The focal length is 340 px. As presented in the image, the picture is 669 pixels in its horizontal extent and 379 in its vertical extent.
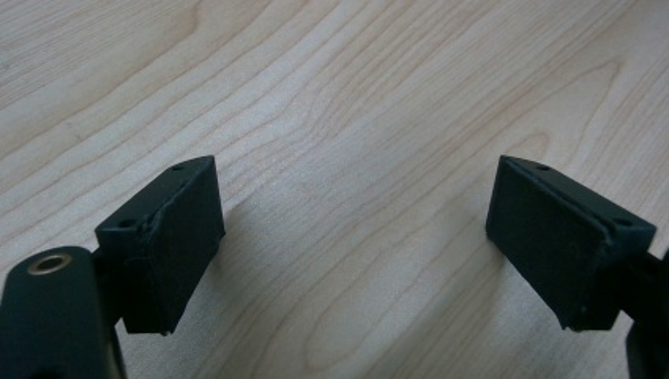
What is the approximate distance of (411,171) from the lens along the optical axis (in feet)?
0.371

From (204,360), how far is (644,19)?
207mm

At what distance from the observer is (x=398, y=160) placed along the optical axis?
114mm

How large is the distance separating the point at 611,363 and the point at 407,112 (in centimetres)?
9.4

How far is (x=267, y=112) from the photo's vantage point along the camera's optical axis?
0.120 metres

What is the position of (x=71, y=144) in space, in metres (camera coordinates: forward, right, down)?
(0.115, -0.089, -0.015)

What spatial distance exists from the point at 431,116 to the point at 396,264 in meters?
0.054

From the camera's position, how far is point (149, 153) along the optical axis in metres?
0.114

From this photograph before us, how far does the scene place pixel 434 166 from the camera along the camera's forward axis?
0.114 m

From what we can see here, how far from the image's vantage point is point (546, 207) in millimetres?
75

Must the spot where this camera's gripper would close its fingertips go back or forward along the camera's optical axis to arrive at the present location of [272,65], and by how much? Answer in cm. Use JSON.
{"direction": "forward", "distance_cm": 2.0}

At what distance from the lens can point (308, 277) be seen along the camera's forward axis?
0.100 metres

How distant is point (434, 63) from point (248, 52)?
0.071 meters

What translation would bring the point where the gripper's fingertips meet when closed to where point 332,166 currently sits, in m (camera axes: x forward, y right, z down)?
(0.005, -0.006, -0.003)

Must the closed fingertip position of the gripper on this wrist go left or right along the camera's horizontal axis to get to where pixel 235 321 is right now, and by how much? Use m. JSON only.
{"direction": "left", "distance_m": 0.032}

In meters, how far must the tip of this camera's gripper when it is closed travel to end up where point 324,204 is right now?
0.012

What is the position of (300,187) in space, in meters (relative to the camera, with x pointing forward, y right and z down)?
(0.110, -0.011, -0.001)

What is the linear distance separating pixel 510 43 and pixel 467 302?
0.103m

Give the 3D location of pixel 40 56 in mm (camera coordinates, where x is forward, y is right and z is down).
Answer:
(128, -111, -50)

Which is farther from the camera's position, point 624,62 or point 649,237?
point 624,62

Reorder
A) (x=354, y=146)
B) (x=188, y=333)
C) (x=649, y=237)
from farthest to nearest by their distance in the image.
(x=354, y=146)
(x=188, y=333)
(x=649, y=237)

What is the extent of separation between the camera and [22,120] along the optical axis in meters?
0.117

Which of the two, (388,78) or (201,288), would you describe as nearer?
(201,288)

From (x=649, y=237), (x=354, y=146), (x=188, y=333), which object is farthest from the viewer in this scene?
(x=354, y=146)

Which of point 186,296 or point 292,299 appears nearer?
point 186,296

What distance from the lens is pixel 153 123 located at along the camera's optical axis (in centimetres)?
11.8
